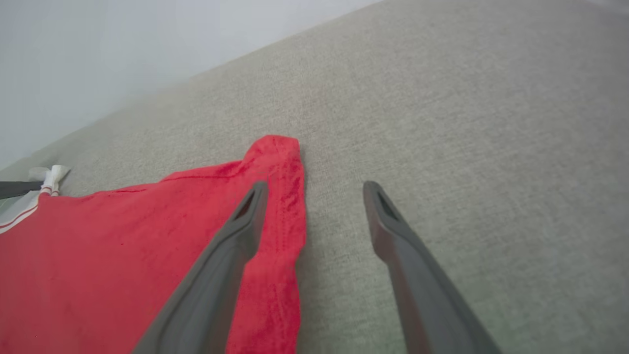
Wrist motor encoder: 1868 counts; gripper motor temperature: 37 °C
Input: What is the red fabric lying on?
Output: The red fabric is lying on a grey, speckled surface.
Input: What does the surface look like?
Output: Plain, grey and finely speckled
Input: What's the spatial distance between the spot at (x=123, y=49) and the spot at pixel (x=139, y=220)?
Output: Straight line: 0.472 m.
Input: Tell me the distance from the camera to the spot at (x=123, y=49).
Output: About 0.467 m.
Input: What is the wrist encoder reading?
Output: 1868 counts
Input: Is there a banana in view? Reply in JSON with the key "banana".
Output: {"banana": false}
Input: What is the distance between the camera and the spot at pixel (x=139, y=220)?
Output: 0.182 m from the camera.
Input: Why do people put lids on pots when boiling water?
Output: A lid traps heat, so the water boils faster.
